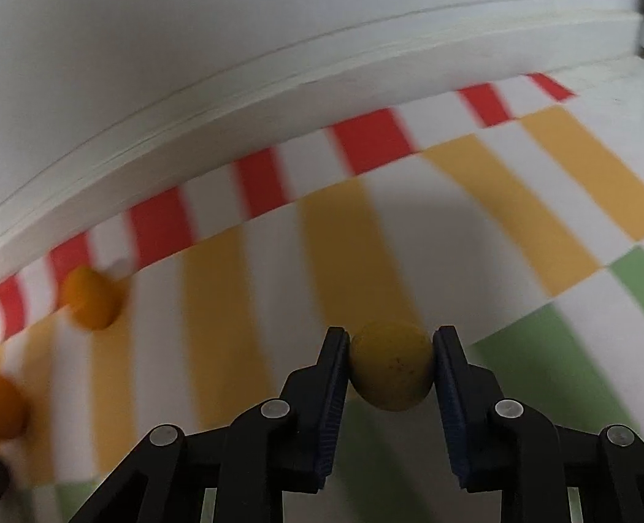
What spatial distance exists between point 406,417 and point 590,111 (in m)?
0.222

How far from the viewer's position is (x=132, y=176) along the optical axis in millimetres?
203

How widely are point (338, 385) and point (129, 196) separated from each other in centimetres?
18.1

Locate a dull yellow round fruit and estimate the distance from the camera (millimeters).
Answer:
(392,364), 104 millimeters

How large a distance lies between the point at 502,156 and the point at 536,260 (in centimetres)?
7.1

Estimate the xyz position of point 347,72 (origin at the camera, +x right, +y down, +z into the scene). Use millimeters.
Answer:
(11, -108, 198)

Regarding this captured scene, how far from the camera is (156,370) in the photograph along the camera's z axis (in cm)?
16.2

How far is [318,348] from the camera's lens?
5.92 inches

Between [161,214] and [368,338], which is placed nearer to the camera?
[368,338]

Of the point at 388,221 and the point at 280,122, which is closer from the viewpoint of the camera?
the point at 388,221

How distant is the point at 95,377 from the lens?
0.549 feet

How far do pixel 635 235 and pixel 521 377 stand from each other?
9.6cm

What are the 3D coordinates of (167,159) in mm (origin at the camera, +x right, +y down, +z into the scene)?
(-93, -57, 203)

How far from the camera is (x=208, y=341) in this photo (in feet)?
0.540

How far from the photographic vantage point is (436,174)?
18.9cm

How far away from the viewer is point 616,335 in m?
0.116

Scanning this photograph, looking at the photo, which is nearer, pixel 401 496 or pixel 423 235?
pixel 401 496

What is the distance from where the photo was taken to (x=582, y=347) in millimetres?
119
